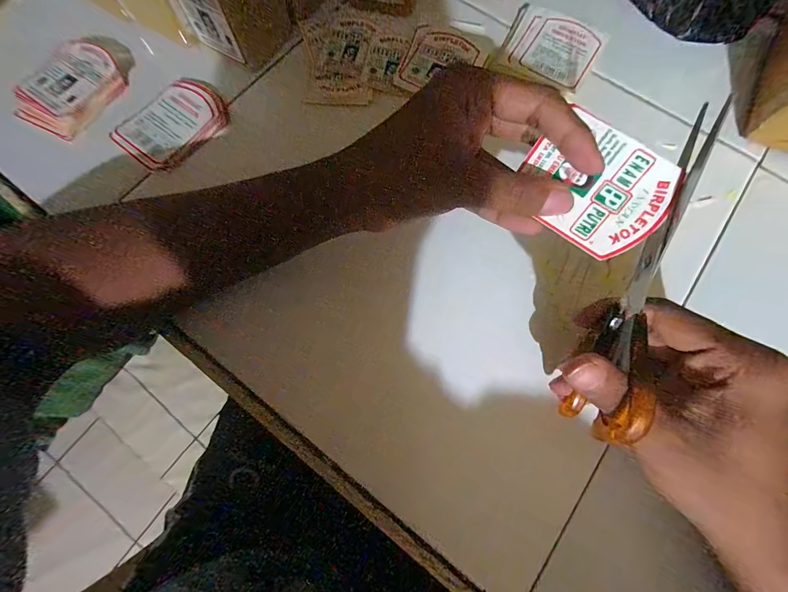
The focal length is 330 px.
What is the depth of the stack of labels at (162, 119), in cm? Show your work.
Endpoints: (132, 158), (216, 91)
True size ~ 8.9 cm
Size in the image = sqrt((216 - 132)**2 + (158 - 91)**2) = 107 px
Depth = focal length * true size / size in the image = 330 * 8.9 / 107 = 27.4 cm
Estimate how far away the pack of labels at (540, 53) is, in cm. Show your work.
Endpoints: (507, 33), (592, 65)
True size ~ 8.1 cm
Size in the image = sqrt((592 - 507)**2 + (65 - 33)**2) = 91 px
Depth = focal length * true size / size in the image = 330 * 8.1 / 91 = 29.4 cm
